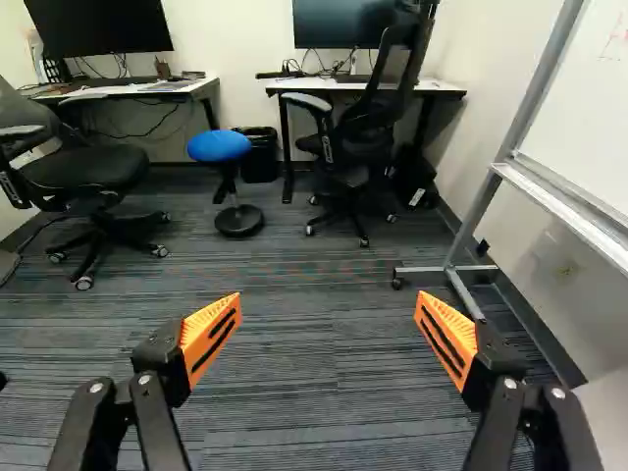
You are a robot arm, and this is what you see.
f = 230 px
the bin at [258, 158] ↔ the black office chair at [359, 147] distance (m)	1.09
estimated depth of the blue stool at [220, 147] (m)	1.16
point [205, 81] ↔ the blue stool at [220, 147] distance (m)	0.78
